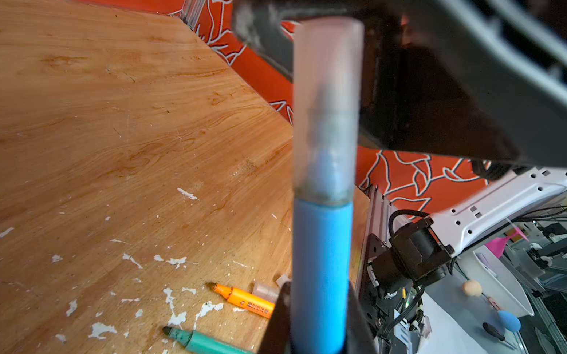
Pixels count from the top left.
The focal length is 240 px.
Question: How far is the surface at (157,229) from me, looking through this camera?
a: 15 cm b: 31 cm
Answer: b

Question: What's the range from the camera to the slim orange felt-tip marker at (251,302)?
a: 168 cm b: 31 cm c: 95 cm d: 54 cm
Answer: b

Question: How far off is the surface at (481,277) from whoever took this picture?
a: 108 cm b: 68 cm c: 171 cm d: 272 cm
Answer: b

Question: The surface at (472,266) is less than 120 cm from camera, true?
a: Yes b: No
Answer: a

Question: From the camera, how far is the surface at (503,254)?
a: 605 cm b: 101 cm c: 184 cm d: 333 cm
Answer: b

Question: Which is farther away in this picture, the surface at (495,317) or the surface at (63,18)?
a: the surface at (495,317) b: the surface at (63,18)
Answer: a

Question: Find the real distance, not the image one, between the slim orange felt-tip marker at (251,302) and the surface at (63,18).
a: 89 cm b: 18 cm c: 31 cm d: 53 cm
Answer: d

